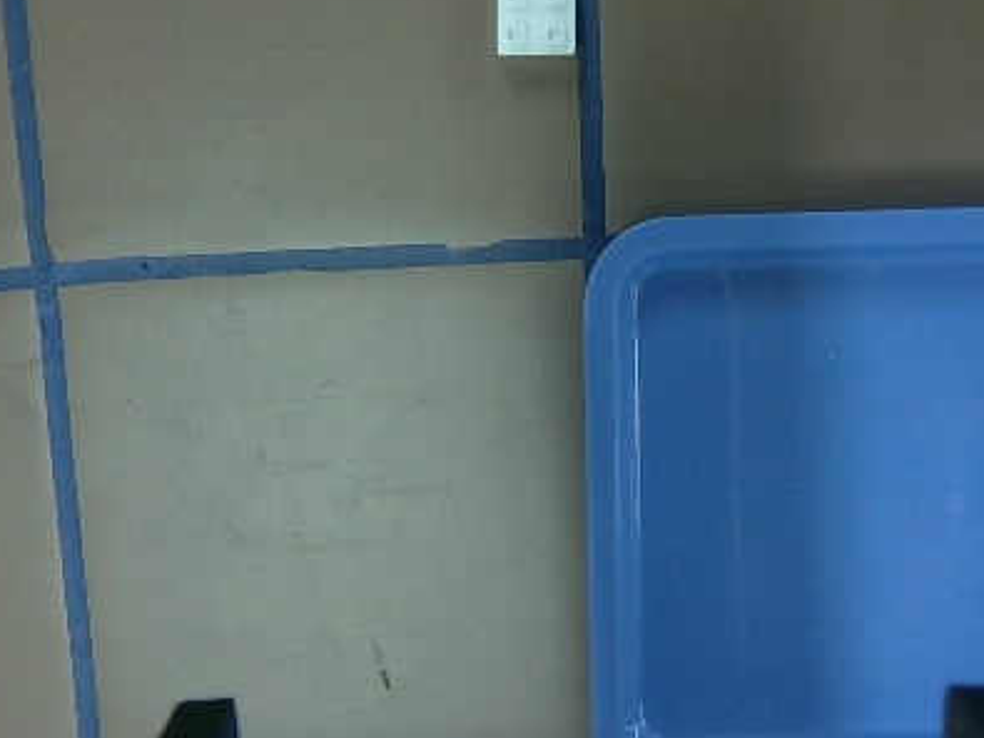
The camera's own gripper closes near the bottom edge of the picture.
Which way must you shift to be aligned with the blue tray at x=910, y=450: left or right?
right
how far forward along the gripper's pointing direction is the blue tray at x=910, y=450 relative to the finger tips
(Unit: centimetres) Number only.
34.8
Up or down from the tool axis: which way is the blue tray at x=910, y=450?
down
